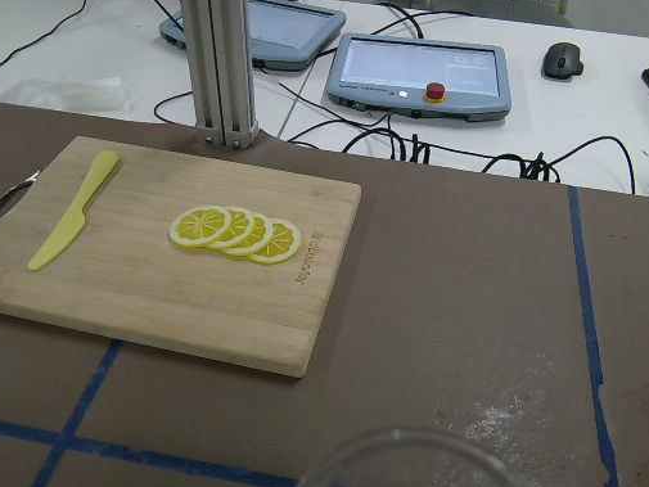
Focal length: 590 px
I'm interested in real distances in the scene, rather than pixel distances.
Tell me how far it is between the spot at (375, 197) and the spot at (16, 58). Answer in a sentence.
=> That's roughly 77.3 centimetres.
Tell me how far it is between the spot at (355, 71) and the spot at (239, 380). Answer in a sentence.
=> That's roughly 66.6 centimetres.
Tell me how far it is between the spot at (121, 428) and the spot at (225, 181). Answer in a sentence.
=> That's roughly 27.6 centimetres.
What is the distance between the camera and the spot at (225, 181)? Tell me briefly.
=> 62.9 centimetres from the camera.
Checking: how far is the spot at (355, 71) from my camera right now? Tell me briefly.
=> Depth: 99.7 centimetres.
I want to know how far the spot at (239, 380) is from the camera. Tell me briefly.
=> 47.7 centimetres from the camera.
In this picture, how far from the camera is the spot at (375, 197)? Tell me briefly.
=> Looks like 64.5 centimetres.
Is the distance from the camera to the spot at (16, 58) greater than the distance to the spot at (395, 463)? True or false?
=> True
